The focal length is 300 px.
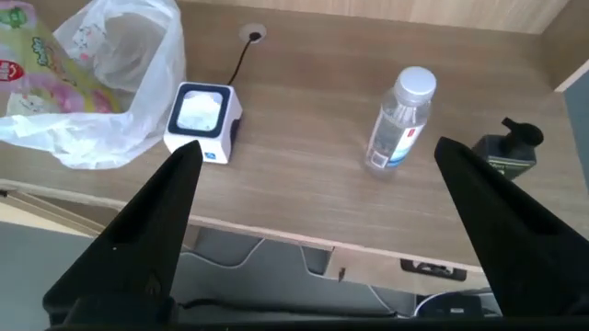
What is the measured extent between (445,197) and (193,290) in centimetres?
91.1

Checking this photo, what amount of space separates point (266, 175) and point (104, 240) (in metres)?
0.406

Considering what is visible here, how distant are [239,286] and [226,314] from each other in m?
0.100

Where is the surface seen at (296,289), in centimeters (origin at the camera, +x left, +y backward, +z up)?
(-1.6, -103.0, -43.5)

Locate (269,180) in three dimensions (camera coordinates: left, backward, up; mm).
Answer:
(37, -475, -27)

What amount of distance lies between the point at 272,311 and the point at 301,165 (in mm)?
728

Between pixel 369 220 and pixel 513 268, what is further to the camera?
pixel 369 220

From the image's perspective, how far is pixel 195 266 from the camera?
1071mm

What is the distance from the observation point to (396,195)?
0.459 m

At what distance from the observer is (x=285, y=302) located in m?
1.017

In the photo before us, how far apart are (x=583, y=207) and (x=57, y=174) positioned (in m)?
0.823

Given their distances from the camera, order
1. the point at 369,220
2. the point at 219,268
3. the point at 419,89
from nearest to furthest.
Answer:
1. the point at 419,89
2. the point at 369,220
3. the point at 219,268

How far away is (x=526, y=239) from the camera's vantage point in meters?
0.075

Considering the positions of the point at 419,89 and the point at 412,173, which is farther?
the point at 412,173

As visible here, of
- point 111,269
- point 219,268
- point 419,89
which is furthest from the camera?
point 219,268

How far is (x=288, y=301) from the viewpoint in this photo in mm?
1018

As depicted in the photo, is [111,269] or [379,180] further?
[379,180]

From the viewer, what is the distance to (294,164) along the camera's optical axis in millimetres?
487

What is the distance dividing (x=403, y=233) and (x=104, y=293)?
42.8 cm

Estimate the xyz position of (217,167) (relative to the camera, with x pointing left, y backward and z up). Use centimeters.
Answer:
(12.1, -48.5, -0.7)

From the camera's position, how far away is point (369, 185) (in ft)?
1.535

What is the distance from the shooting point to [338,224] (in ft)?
1.446

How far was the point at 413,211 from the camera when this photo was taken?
17.58 inches
